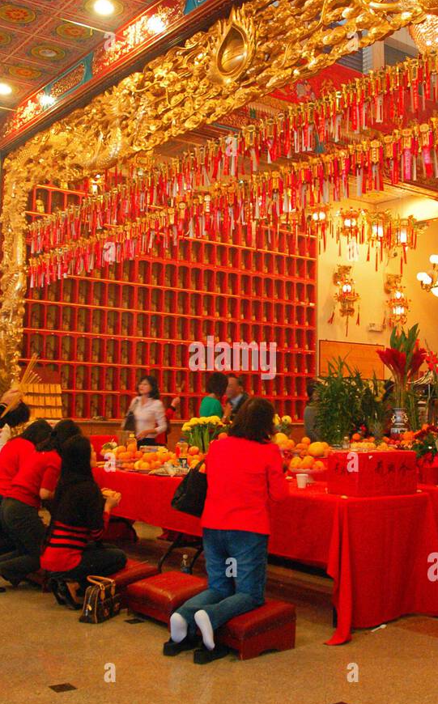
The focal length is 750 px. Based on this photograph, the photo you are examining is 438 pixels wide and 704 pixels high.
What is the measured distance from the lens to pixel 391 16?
4.75 metres

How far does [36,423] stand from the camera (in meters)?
5.25

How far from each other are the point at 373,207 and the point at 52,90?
6495mm

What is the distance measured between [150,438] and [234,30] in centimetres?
341

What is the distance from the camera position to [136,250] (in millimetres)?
8900

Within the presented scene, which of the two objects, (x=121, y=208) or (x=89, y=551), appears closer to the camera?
(x=89, y=551)

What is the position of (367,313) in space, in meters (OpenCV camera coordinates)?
(2.50, -0.64, 12.63)

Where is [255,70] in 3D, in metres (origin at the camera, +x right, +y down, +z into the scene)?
(0.27, -2.10, 5.77)

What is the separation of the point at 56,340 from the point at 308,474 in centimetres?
556

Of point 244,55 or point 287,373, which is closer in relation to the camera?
point 244,55

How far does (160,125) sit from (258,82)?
134 centimetres

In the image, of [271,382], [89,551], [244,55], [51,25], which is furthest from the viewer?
[271,382]

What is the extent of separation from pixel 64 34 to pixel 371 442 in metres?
5.26

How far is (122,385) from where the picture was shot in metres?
9.80

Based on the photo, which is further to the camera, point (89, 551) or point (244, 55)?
point (244, 55)

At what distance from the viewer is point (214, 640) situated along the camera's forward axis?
10.8 feet

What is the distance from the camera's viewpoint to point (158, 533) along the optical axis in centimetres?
689

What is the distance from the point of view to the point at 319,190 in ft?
23.9

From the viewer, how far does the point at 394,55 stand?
39.2ft

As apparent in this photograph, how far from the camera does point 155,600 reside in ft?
12.5

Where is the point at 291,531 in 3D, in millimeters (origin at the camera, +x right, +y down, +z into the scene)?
(381, 938, 3879)

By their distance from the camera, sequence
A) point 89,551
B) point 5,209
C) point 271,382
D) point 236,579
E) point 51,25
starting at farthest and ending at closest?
point 271,382, point 5,209, point 51,25, point 89,551, point 236,579

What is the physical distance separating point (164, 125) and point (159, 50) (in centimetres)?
63
